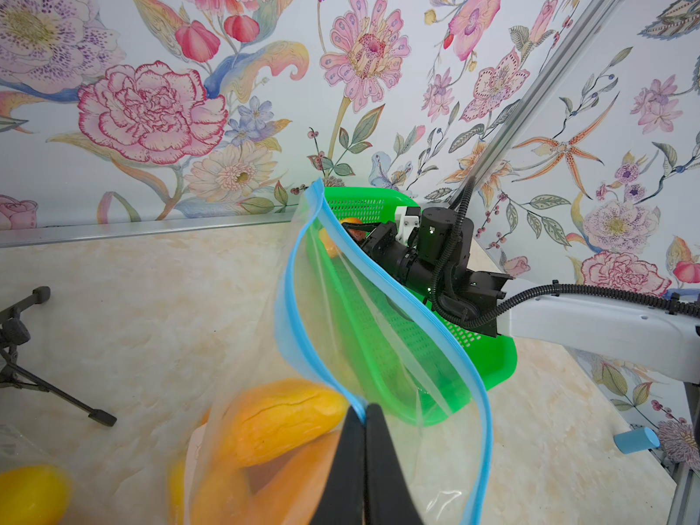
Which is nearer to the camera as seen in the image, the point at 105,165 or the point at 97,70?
the point at 97,70

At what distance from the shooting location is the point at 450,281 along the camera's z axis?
1.221ft

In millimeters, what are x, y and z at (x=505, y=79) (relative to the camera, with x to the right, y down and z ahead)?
(344, -378, 621)

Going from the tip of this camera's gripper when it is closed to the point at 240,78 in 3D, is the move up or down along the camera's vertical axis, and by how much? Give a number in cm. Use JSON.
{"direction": "up", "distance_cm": 27.6}

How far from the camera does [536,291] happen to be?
314mm

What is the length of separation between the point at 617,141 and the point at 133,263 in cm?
90.7

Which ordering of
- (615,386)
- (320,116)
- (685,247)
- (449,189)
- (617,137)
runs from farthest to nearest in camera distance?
(449,189) > (615,386) > (617,137) > (685,247) > (320,116)

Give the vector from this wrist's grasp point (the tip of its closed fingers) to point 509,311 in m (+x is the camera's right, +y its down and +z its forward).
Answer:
(0.178, 0.004, 0.234)

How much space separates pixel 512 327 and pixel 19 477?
43.9 cm

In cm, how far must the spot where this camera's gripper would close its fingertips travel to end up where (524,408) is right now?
54.4

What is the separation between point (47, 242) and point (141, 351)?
19.2 centimetres

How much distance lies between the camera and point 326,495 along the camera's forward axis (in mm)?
63

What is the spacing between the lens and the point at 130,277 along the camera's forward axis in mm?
406

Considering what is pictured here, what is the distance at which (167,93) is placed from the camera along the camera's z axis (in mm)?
368

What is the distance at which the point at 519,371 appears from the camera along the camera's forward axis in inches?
21.84

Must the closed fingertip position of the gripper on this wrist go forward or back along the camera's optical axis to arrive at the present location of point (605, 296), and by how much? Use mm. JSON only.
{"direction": "forward", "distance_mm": 192}

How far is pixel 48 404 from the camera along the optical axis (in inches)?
12.05

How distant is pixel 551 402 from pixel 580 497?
135mm

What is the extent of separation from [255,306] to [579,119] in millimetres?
777

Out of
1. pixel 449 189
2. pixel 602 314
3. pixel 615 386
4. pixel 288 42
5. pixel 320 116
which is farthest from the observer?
pixel 449 189

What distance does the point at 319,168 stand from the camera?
568 millimetres

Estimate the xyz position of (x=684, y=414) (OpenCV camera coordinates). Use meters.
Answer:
(0.674, 0.288, 0.560)

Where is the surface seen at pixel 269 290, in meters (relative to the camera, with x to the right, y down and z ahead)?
(-0.123, 0.040, 0.466)

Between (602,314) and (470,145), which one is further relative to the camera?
(470,145)

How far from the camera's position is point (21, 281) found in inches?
14.15

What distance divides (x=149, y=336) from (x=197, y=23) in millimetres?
342
